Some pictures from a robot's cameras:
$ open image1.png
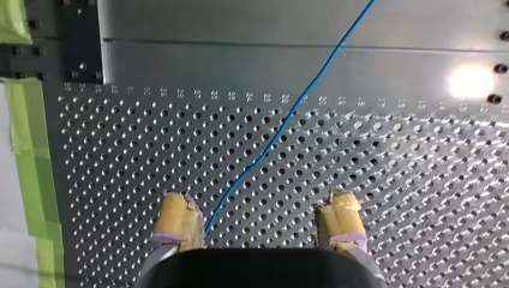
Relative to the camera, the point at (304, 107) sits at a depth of 39 cm.
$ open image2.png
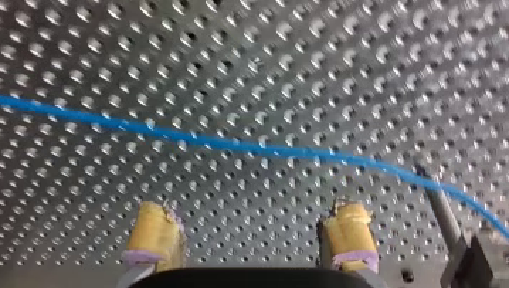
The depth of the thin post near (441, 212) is 29 cm.
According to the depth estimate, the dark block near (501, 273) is 19 cm from the camera.
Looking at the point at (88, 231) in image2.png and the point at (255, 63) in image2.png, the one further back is the point at (88, 231) in image2.png.
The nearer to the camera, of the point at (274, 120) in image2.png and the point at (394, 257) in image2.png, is the point at (274, 120) in image2.png.
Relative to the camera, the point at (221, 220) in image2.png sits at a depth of 36 cm.
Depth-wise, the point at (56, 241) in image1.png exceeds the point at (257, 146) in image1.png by 8 cm.
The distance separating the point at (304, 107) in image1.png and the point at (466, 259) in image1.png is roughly 25 cm.
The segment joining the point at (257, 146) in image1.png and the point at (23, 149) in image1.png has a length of 30 cm.
